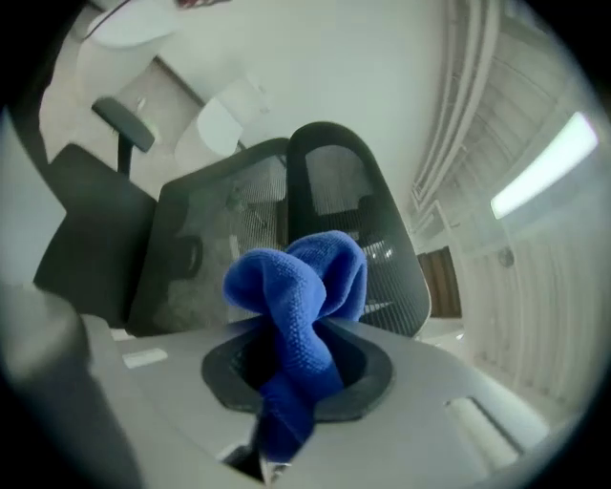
- How far is the spot at pixel (424, 250) beyond the spot at pixel (434, 265) as seen from the camera in metres? Answer in JSON.
- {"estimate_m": 0.56}
- How far is the spot at pixel (390, 183) beyond the spot at pixel (200, 125) as seen from the camera in metres? Answer in JSON.
- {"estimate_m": 1.79}
- What's the z-distance of the spot at pixel (436, 257) from the camera in metres? Answer in JSON.
- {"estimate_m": 2.14}
- How far from the camera would you say the spot at pixel (202, 141) is in metres? Answer in JSON.
- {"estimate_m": 0.72}
